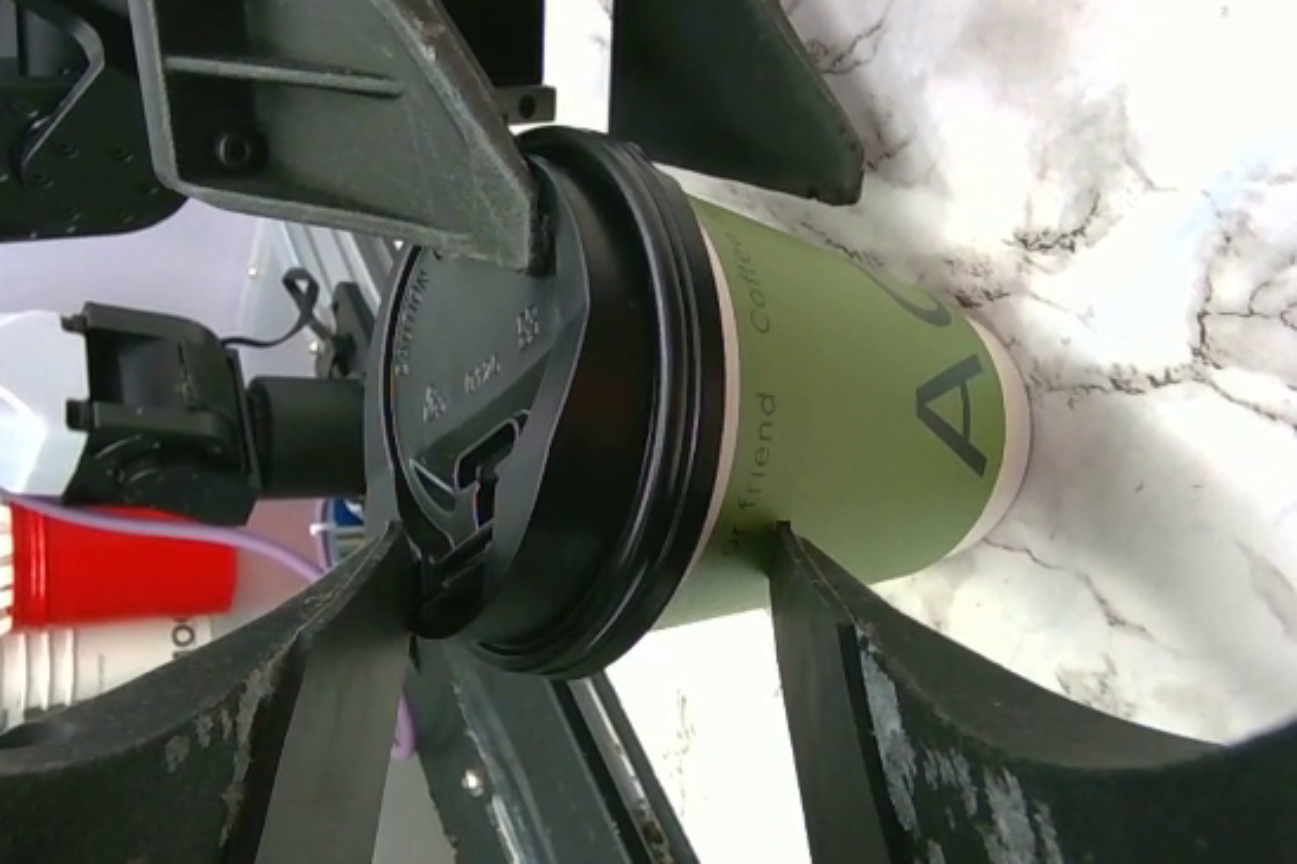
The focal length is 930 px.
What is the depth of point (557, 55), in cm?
35.1
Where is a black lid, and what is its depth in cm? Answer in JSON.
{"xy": [543, 434], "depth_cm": 12.1}
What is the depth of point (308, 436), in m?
0.442
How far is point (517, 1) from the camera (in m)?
0.228
